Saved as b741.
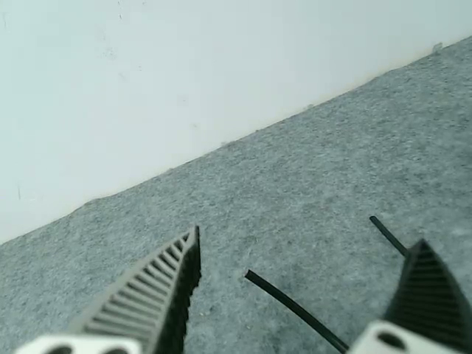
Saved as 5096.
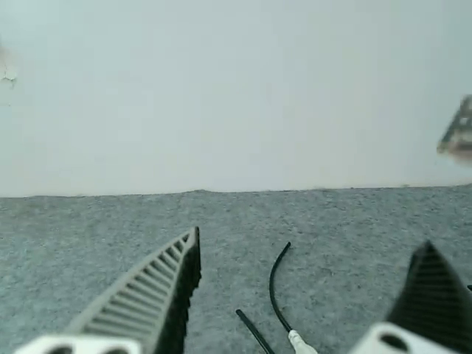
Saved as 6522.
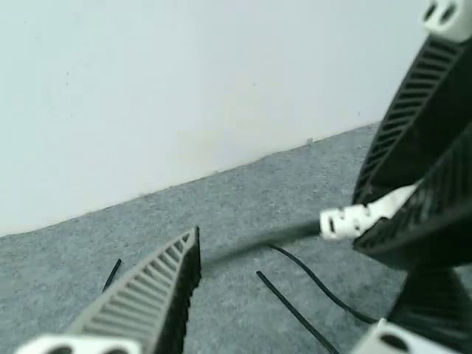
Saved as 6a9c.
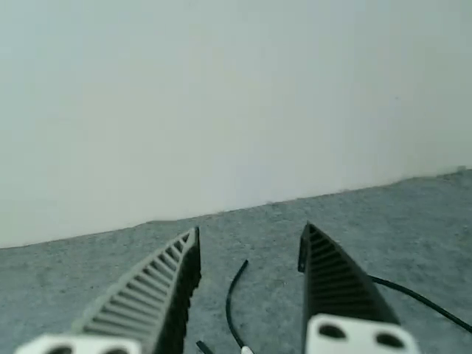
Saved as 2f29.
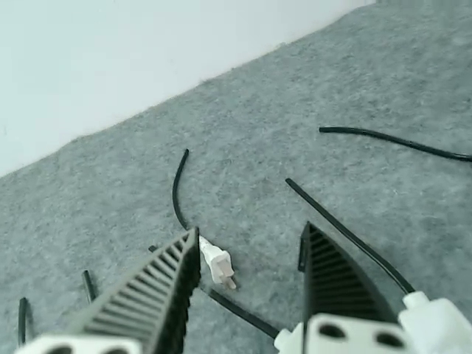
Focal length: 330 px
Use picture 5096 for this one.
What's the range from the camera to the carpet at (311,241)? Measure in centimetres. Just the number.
38.9
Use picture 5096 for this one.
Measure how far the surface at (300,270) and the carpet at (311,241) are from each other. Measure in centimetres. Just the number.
5.2
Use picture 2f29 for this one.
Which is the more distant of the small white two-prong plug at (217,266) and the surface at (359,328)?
small white two-prong plug at (217,266)
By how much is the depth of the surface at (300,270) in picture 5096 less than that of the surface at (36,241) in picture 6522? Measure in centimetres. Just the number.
8.4
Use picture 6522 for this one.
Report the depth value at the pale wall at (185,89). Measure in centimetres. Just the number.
46.8
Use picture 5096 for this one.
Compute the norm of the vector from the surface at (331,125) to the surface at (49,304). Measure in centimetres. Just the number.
39.6
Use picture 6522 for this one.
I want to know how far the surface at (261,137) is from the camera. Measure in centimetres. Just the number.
55.5
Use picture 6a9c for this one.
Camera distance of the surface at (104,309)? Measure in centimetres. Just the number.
8.4
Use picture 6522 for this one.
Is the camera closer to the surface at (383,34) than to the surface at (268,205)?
No.
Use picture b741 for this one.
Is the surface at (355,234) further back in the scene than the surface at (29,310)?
No.
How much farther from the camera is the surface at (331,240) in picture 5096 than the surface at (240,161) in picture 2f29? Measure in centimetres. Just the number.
7.7
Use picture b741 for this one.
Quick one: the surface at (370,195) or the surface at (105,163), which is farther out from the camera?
surface at (105,163)
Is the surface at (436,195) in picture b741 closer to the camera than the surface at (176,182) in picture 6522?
Yes.
